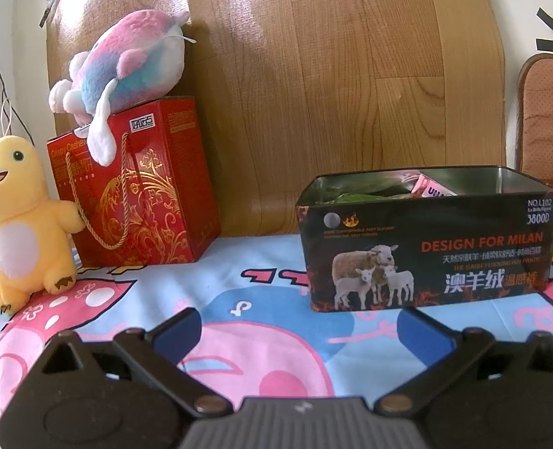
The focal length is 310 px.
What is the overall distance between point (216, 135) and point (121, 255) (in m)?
0.204

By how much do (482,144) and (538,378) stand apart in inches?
15.02

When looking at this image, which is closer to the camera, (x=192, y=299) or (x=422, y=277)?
(x=422, y=277)

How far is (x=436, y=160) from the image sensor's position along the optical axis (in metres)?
0.363

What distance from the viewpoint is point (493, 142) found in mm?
329

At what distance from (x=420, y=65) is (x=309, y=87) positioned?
0.457ft

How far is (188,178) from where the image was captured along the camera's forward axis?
361 millimetres

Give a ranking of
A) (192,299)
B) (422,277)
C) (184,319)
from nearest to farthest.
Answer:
(184,319) < (422,277) < (192,299)

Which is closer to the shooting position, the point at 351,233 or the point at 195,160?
the point at 351,233

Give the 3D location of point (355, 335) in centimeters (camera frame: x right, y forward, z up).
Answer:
(5.1, 19.2, -7.3)

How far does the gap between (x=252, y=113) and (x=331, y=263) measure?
0.257 metres

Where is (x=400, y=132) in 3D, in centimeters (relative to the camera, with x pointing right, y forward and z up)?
(15.2, 35.6, 11.6)

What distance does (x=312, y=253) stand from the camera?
0.692 ft

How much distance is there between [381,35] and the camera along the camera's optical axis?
0.307 meters

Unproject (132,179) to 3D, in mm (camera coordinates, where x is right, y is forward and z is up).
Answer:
(-168, 334, 53)

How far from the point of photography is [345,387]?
6.01 inches

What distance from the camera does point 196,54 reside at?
37.7 cm

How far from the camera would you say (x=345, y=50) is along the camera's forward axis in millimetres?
327

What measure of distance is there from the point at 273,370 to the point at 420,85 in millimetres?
343

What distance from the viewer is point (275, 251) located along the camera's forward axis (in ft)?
1.126

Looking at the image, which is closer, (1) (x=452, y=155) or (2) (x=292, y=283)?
(2) (x=292, y=283)

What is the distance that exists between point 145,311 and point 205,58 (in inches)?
12.76

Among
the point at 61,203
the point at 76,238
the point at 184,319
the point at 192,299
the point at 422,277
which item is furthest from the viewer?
the point at 76,238
